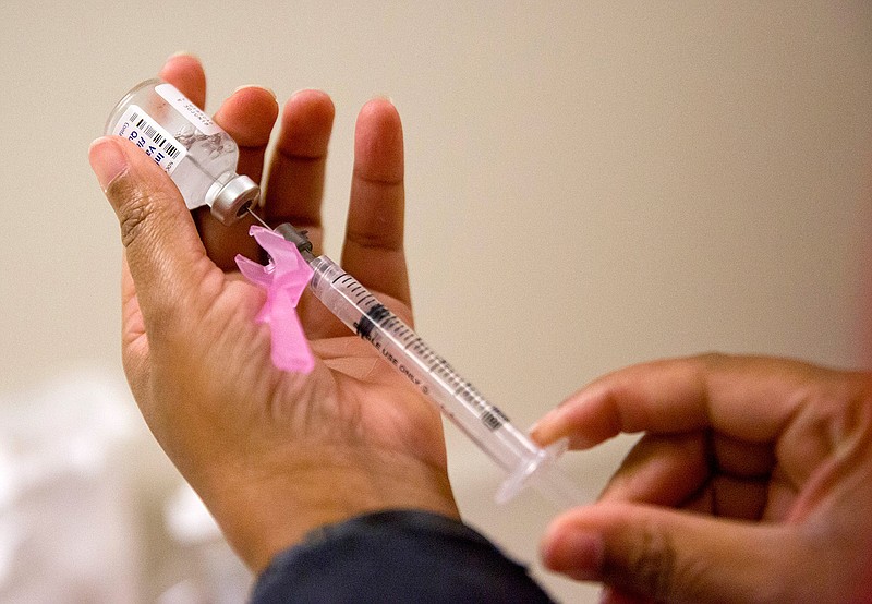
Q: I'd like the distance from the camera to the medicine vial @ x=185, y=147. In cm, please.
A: Looks like 34.8 centimetres.
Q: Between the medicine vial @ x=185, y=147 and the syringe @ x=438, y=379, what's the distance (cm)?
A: Roughly 9.9 centimetres.
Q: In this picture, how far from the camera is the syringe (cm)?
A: The syringe sits about 32.6 centimetres away.
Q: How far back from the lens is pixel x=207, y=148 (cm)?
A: Approximately 35.4 centimetres.
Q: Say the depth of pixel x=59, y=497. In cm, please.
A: That's 45.0 centimetres.
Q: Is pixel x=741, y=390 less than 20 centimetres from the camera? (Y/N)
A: N
